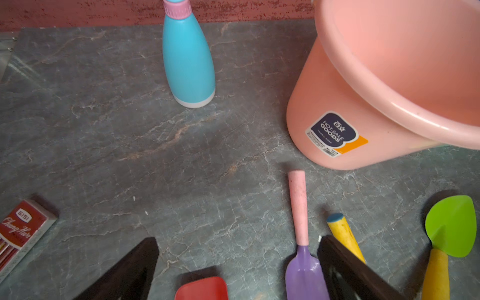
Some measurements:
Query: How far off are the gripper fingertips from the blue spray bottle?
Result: Roughly 9.1 in.
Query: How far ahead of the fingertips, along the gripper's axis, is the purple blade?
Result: Approximately 2.5 in.
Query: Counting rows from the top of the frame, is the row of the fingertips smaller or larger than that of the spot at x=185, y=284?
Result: The row number is smaller for the fingertips.
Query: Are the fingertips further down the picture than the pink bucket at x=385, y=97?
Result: Yes.
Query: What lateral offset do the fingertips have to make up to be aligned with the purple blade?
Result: 3.7 in right, more or less.
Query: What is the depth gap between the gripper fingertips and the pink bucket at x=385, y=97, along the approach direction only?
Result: It's 2.6 in.
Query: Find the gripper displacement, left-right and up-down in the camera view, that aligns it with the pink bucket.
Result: Move 4.3 in right and 2.5 in up to align with the pink bucket.
